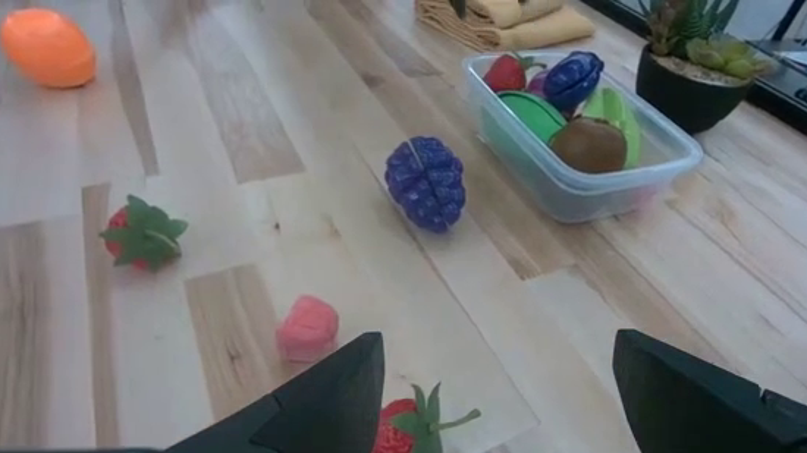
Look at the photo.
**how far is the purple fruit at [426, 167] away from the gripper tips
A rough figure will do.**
Around 20 centimetres

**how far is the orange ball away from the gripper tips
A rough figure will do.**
Around 42 centimetres

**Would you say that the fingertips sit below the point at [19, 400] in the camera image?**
No

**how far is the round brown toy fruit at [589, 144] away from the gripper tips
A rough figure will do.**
Around 22 centimetres

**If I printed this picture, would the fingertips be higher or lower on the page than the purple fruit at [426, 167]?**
Lower

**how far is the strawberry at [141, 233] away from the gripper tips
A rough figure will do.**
Around 22 centimetres

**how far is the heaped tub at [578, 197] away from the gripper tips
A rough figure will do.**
Around 21 centimetres

